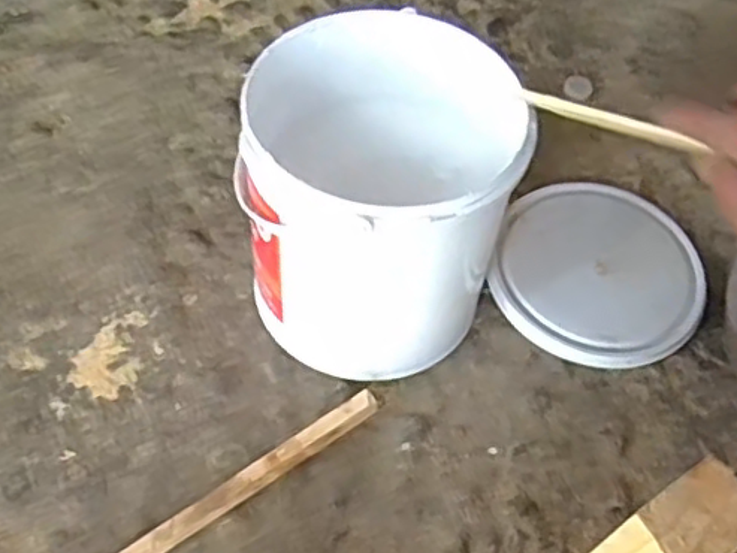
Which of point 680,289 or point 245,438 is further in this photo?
point 680,289

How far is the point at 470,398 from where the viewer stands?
61.7cm

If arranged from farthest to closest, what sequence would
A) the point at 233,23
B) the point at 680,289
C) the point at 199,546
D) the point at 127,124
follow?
1. the point at 233,23
2. the point at 127,124
3. the point at 680,289
4. the point at 199,546

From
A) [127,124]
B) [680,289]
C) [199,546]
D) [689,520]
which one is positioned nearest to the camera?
[689,520]

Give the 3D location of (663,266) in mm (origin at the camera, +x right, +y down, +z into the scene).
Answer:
(238, -8, 677)

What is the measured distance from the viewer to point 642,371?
63.6cm

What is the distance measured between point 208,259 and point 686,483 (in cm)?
42.0

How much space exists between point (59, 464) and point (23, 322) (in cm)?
12.2

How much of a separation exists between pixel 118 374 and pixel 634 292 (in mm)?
398

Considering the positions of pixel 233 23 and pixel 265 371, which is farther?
pixel 233 23

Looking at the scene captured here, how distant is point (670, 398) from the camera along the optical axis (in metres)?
0.627

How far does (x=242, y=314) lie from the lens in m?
0.646

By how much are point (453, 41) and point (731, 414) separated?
0.343 meters

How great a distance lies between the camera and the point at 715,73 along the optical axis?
0.856 metres

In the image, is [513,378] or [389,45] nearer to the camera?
[389,45]

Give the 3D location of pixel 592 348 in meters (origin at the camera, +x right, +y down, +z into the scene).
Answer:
(0.170, 0.055, 0.636)

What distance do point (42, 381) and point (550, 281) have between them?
38.7cm

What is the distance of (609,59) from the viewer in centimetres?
83.9

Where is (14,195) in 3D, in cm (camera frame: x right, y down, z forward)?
(-28.8, -6.6, 69.6)

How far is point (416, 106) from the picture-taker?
58.3cm

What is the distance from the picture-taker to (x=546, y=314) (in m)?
0.649

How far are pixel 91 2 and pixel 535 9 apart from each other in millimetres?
446

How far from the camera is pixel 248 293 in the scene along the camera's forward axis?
2.155 feet
